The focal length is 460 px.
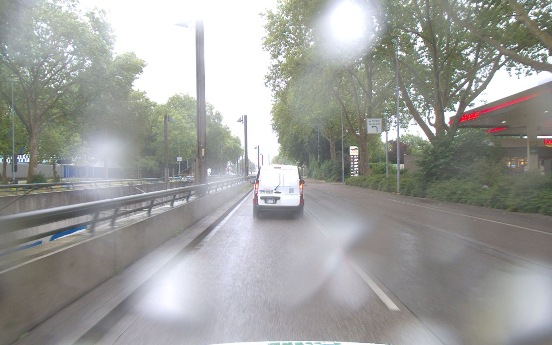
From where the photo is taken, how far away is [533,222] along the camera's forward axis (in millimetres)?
12542

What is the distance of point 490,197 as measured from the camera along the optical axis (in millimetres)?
17844

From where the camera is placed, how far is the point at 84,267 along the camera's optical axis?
5.11 m

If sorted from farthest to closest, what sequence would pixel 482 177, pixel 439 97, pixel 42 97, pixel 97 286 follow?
pixel 42 97 > pixel 439 97 > pixel 482 177 > pixel 97 286

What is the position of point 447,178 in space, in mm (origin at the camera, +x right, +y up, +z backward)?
(8979, -428, -25019)

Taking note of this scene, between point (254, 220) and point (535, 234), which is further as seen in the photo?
point (254, 220)

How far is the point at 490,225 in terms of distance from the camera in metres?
12.3

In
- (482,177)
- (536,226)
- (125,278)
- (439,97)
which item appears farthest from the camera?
(439,97)

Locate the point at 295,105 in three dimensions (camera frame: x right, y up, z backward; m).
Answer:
(2.18, 9.21, -69.28)

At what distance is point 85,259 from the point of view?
5187 mm

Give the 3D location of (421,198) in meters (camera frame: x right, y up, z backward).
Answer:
(7.30, -1.43, -23.97)

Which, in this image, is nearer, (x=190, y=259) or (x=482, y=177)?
(x=190, y=259)

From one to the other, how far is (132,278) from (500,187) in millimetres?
15469

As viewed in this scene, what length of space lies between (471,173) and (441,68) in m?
7.86

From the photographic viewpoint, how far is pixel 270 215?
14917 millimetres

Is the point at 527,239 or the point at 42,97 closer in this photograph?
the point at 527,239

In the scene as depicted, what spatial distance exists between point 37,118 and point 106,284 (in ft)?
157

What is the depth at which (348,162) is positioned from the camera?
65.3m

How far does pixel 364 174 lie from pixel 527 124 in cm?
1754

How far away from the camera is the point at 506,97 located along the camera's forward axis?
94.7 feet

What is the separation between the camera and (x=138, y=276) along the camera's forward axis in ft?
20.5

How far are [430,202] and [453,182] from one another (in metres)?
1.54

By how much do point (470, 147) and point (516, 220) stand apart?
40.5ft
